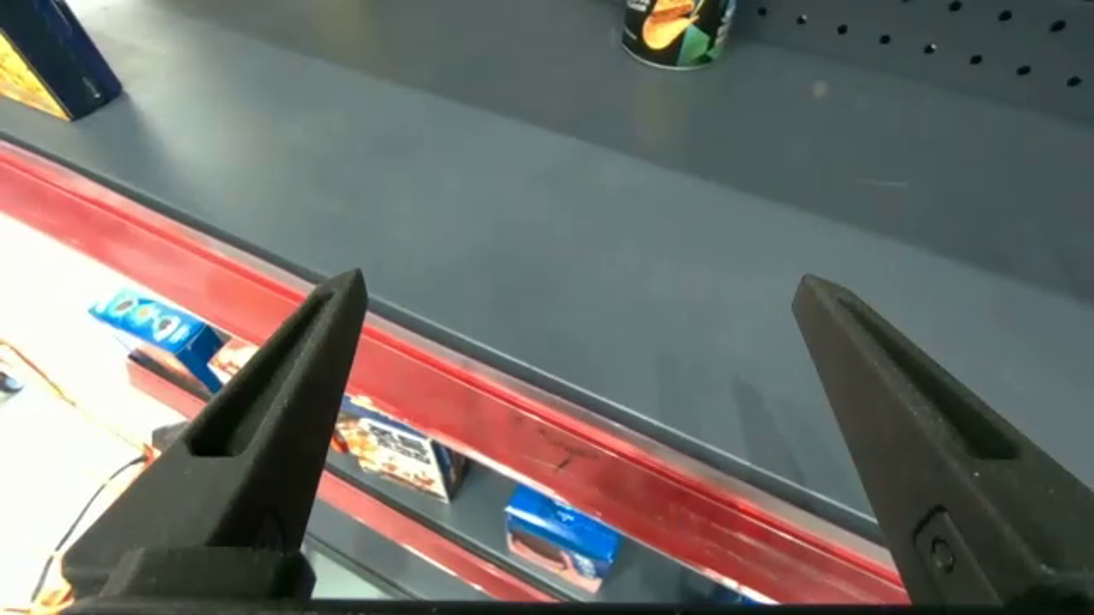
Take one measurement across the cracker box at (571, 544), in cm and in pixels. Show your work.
Real span: about 9.4 cm
Edges: (506, 511), (610, 564)
Span in pixels = sqrt((610 - 506)^2 + (564 - 511)^2) = 117 px
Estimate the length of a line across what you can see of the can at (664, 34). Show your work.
Real span: about 6.1 cm
Edges: (624, 34), (727, 34)
Span in pixels = 727 - 624 = 103 px
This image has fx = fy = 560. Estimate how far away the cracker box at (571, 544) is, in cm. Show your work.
Depth = focal length * real span / span in pixels = 560 * 9.4 / 117 = 45.0 cm
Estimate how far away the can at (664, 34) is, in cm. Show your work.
Depth = focal length * real span / span in pixels = 560 * 6.1 / 103 = 33.2 cm
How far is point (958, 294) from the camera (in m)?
0.230
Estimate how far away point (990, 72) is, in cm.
32.0
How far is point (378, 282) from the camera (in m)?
0.227
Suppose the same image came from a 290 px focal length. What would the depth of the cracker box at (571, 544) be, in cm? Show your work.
Depth = focal length * real span / span in pixels = 290 * 9.4 / 117 = 23.3 cm
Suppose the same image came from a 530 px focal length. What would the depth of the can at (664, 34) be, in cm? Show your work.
Depth = focal length * real span / span in pixels = 530 * 6.1 / 103 = 31.4 cm
